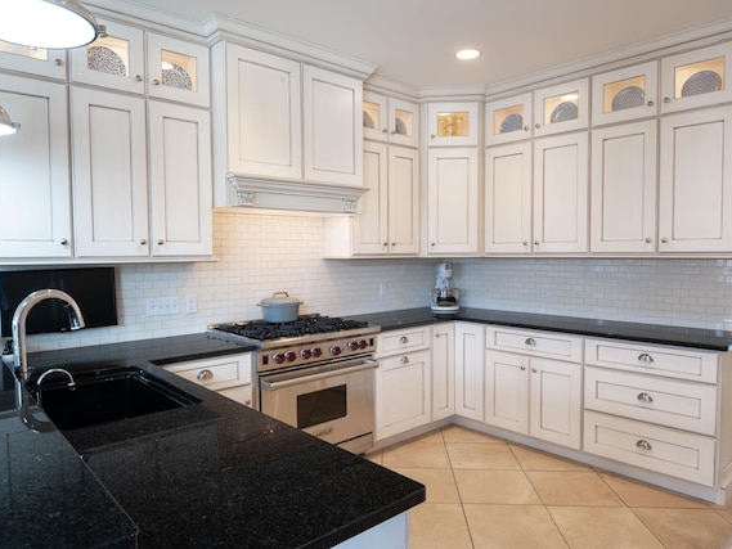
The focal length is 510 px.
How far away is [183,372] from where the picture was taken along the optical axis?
2.52 meters

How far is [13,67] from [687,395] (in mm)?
3756

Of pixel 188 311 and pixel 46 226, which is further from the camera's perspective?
pixel 188 311

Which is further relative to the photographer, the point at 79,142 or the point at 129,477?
the point at 79,142

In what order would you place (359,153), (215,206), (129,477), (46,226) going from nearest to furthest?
(129,477), (46,226), (215,206), (359,153)

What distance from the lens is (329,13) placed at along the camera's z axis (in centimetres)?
273

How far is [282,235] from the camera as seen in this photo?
363cm

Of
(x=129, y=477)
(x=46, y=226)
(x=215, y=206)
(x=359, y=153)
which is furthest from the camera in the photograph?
(x=359, y=153)

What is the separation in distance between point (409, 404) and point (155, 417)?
7.93ft

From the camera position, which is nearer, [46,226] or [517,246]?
[46,226]

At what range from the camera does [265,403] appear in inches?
110

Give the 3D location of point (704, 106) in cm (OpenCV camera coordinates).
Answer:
(194, -97, 295)

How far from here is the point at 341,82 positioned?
3374 millimetres

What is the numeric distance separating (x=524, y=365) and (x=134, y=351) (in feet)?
8.18

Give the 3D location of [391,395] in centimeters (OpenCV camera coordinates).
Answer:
(18, 84, 356)

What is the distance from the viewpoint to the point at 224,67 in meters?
2.83

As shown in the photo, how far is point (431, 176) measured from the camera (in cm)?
399

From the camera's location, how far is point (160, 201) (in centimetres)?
270

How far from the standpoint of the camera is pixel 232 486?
1.04m

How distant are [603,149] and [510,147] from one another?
0.71m

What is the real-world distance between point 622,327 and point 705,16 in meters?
1.86

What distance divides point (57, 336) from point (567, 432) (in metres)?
3.10

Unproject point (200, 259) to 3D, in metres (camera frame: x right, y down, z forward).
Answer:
(-0.93, -0.09, 2.85)
